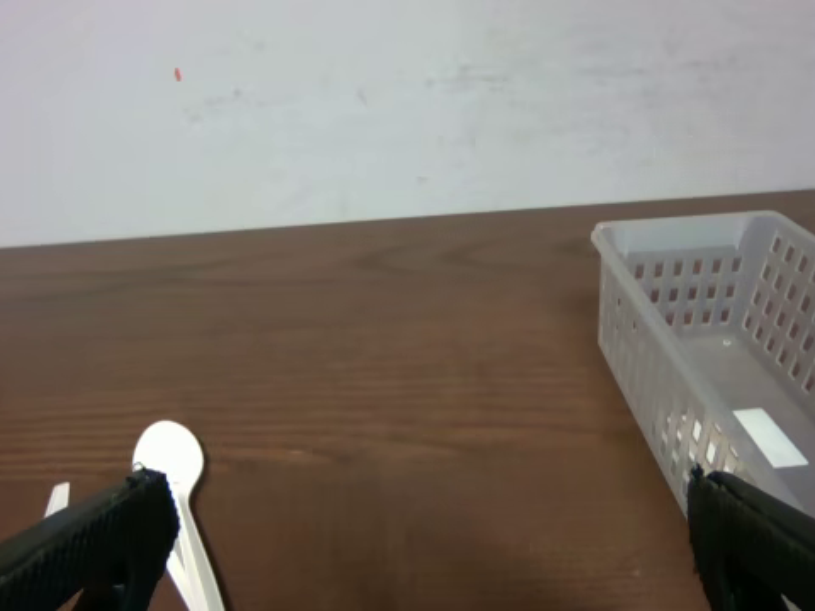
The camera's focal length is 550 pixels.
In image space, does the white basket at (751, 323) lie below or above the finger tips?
above

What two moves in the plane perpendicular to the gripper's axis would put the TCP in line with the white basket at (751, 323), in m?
right 0.229 and down 0.108

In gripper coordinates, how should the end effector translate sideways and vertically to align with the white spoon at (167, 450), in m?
left 0.153 and down 0.148

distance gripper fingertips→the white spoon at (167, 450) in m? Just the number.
0.280

